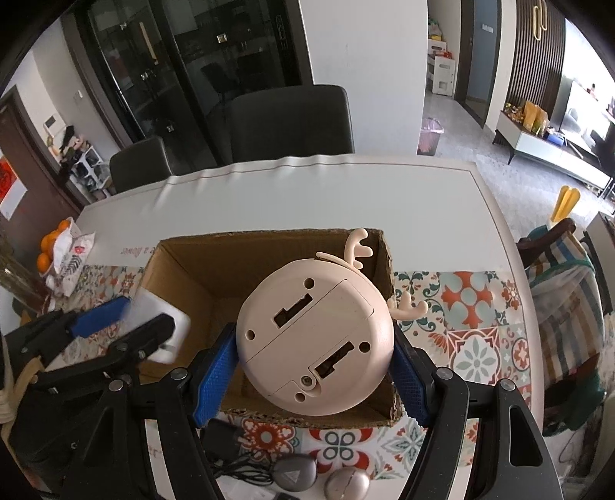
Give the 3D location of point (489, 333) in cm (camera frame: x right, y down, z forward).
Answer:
(25.3, 9.8, 25.7)

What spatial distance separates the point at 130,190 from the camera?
23.87 inches

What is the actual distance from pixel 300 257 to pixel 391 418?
15.4 centimetres

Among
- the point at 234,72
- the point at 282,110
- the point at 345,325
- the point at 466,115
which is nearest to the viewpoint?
the point at 345,325

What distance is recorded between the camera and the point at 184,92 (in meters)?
1.048

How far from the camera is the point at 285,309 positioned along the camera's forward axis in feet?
0.306

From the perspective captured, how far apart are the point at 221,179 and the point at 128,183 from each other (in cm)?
48.5

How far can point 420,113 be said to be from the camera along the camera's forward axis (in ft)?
3.406

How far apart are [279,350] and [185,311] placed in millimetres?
231

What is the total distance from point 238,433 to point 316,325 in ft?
0.808

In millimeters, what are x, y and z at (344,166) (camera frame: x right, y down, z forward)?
(72, -209, 468)

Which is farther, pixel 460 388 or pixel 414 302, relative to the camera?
pixel 414 302

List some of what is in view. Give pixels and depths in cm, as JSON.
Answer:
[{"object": "bin", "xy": [430, 134], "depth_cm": 136.9}, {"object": "deer toy", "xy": [313, 343], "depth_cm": 8.9}]

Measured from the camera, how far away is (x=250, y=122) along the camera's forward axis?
60.3 centimetres

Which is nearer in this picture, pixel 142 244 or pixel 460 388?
pixel 460 388

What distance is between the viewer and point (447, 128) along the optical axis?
1.804m

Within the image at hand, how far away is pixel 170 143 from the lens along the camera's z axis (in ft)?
4.873

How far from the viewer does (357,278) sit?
0.094 m
